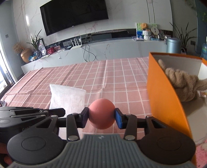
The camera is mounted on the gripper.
[INFO] the beige knitted plush at (183, 83)/the open orange box at (163, 90) farther from lens: the open orange box
[INFO] farther one between point (54, 57) and the pink ball at (101, 113): point (54, 57)
[INFO] Distance (the white marble counter at (116, 49), the open orange box at (163, 90)): 137 centimetres
